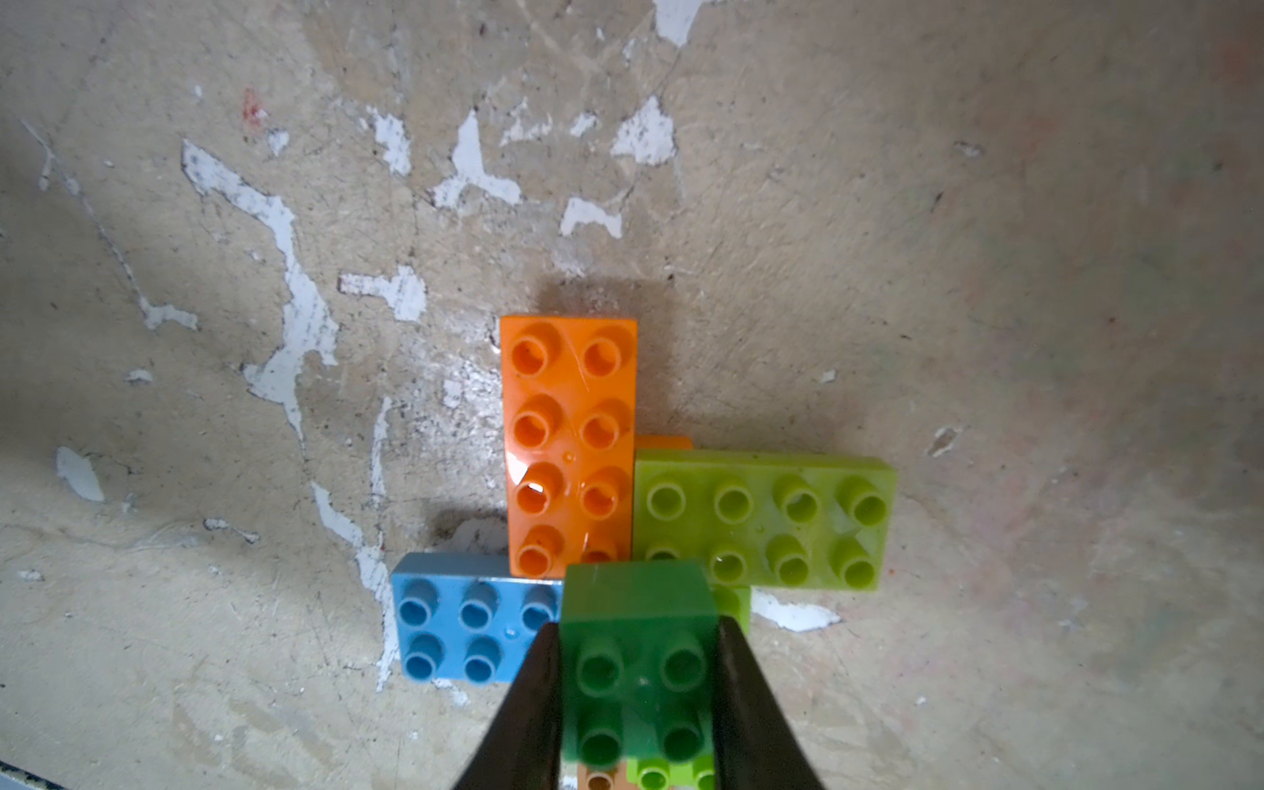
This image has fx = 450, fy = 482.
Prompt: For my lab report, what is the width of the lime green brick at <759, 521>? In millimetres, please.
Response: 32 millimetres

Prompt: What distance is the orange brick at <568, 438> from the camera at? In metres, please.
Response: 0.108 metres

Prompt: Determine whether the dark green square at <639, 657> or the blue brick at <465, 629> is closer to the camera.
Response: The dark green square

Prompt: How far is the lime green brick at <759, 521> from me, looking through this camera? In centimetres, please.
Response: 11.1 centimetres

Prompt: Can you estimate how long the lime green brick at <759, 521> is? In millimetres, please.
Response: 63 millimetres

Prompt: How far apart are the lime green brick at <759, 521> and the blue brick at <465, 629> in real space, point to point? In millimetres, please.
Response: 84 millimetres

